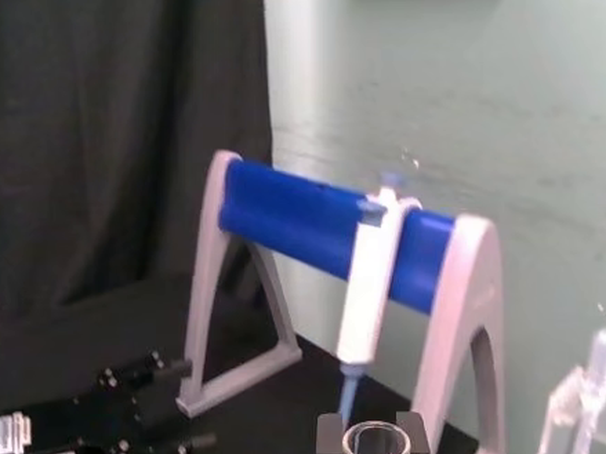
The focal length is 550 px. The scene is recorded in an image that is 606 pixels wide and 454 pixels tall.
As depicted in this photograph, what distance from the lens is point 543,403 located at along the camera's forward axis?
2.735 feet

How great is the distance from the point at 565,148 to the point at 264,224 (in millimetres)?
432

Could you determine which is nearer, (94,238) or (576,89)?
(576,89)

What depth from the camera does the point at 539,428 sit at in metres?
0.85

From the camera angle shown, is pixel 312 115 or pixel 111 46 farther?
pixel 312 115

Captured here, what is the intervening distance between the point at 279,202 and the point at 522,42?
0.43m

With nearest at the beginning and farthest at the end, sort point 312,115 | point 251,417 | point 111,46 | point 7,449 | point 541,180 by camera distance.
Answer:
point 7,449 < point 251,417 < point 541,180 < point 111,46 < point 312,115

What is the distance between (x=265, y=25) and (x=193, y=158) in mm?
252

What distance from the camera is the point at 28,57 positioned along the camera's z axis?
759 mm

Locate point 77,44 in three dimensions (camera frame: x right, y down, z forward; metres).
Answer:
(-0.310, -0.251, 0.776)

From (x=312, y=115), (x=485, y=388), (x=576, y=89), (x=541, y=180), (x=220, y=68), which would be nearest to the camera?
(x=485, y=388)

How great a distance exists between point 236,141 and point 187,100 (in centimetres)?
11.1

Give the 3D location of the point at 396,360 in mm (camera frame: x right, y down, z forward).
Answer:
(188, 269, 1069)

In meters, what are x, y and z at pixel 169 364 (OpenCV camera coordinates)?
(-0.116, 0.120, 0.472)

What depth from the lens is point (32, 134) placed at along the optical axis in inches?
30.90

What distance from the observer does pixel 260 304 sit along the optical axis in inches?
43.37

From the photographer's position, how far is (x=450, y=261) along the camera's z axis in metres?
0.35

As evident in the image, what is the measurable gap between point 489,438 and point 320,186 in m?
0.28

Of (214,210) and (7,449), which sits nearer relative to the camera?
(7,449)

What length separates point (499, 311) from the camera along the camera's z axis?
0.39m

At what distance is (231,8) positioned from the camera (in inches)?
34.70

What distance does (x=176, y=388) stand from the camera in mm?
635

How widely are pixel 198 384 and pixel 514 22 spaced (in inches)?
23.27
